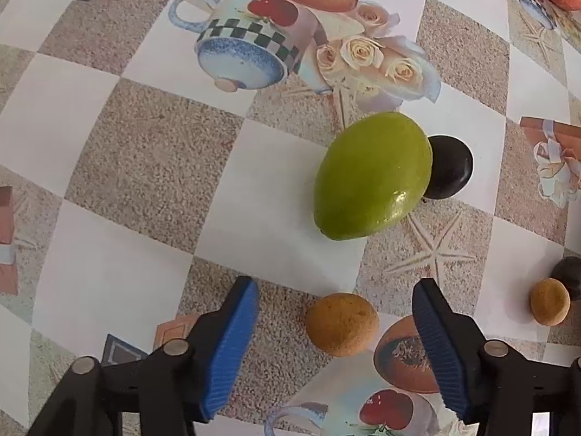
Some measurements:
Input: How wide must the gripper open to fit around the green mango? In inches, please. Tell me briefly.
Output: For the green mango, the width is 2.0 inches.
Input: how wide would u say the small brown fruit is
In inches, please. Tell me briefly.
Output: To fit around the small brown fruit, the fingers should spread 1.1 inches.
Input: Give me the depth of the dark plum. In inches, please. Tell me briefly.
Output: The dark plum has a depth from the camera of 5.2 inches.
